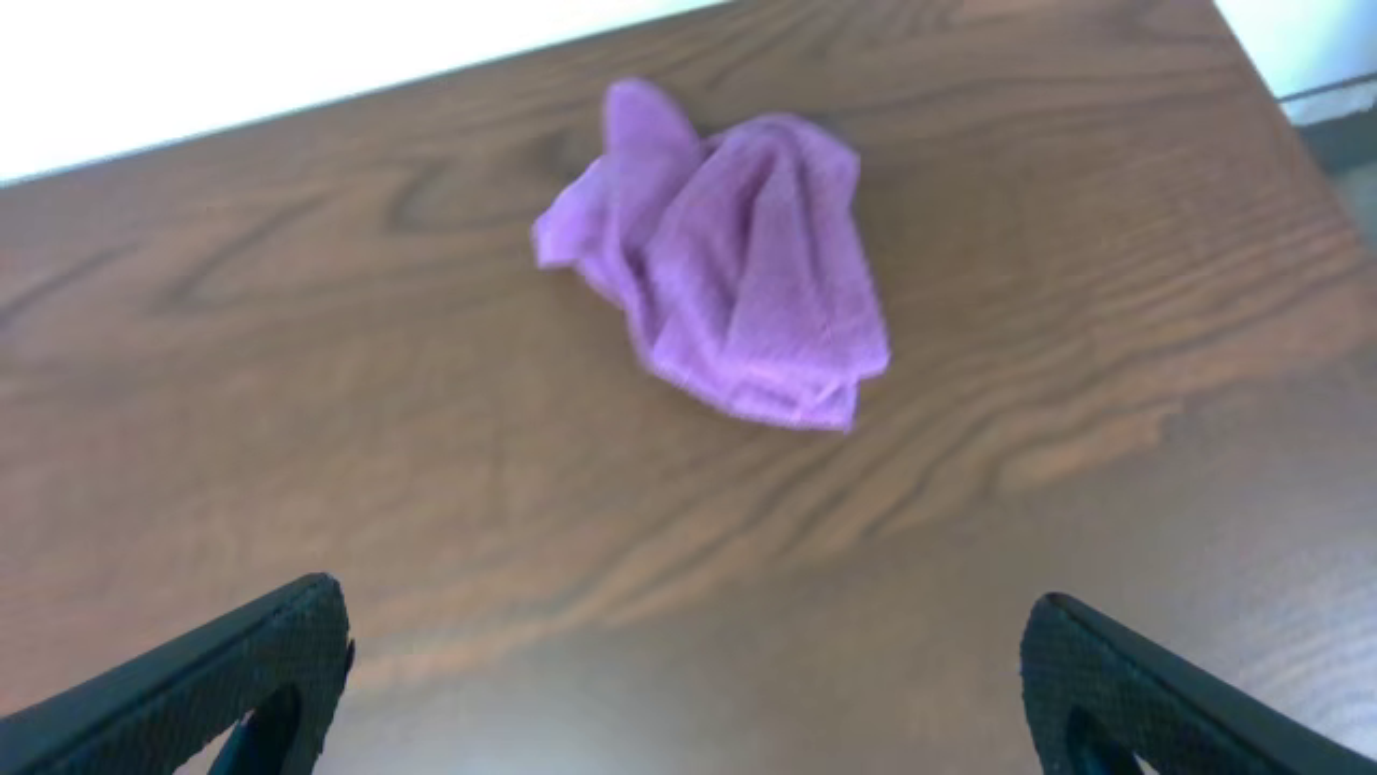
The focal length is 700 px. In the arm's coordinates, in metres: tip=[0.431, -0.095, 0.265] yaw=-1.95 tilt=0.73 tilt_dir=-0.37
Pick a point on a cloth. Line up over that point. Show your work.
Cloth: pixel (700, 227)
Where the gripper would land: (687, 612)
Offset right in the picture ≈ 0.006 m
Offset up in the picture ≈ 0.183 m
Picture right, in the arm's axes = (cos(yaw), sin(yaw)) = (cos(-1.95), sin(-1.95)) = (-0.370, -0.929)
Picture up, in the arm's axes = (-sin(yaw), cos(yaw)) = (0.929, -0.370)
Move = offset right * picture right + offset up * picture up = 0.006 * (-0.370, -0.929) + 0.183 * (0.929, -0.370) = (0.168, -0.073) m
New position = tip + move = (0.431, -0.095) + (0.168, -0.073) = (0.599, -0.168) m
Distance to move = sqrt(0.168^2 + (-0.073)^2) = 0.183 m
Lined up before the move (within 0.02 m)? 0.183 >= 0.02, so no
